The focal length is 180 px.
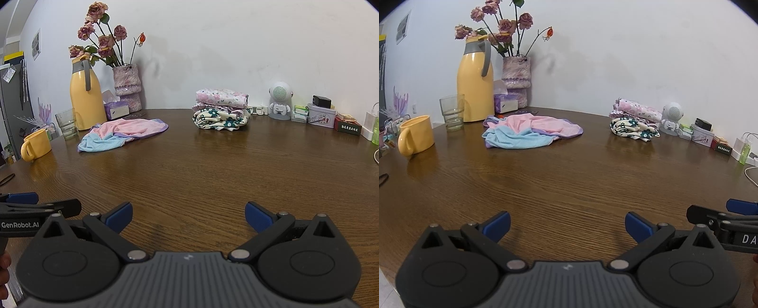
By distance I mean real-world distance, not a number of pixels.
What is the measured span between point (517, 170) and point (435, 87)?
133.1 cm

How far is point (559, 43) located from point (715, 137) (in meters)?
0.804

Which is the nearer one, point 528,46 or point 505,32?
point 505,32

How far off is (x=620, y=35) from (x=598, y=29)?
9.7cm

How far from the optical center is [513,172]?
0.289 meters

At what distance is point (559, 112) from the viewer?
704mm

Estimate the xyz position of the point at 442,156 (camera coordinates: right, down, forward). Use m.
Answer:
(-0.279, -0.031, 0.317)

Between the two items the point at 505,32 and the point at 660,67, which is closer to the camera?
the point at 505,32

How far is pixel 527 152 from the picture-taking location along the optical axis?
36.0 centimetres

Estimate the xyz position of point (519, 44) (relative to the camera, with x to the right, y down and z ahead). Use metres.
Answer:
(-0.202, -0.517, 0.563)

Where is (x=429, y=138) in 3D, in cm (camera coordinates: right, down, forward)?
(-36.3, -8.4, 34.6)

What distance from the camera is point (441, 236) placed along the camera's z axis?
0.218 ft

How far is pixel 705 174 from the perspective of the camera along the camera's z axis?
0.347 meters

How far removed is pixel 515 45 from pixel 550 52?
19.4 centimetres

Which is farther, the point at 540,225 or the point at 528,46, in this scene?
the point at 528,46

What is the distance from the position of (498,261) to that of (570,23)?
855 millimetres

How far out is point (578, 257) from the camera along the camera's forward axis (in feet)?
0.534

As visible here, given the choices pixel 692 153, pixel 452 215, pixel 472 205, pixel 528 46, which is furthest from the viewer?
pixel 528 46

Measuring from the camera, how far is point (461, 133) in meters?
0.439

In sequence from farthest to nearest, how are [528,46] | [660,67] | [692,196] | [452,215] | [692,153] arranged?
[528,46] > [660,67] > [692,153] > [692,196] > [452,215]

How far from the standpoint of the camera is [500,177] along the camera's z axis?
27.3 cm

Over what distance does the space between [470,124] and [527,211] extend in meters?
0.466
